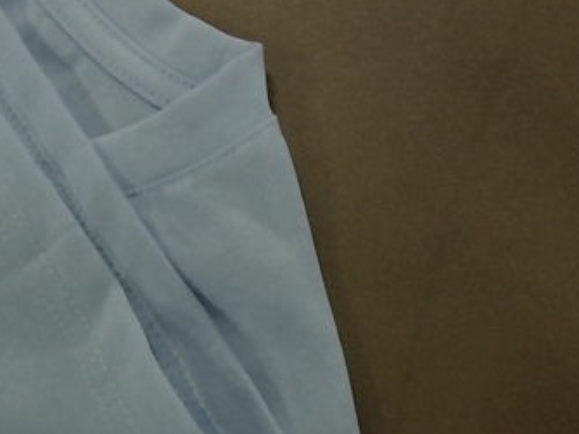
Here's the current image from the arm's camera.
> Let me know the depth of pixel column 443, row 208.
19.4 cm
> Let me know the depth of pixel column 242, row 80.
20.6 cm
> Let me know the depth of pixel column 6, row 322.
20.7 cm
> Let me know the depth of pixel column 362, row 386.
18.9 cm
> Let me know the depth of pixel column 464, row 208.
19.3 cm
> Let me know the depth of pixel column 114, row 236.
20.5 cm
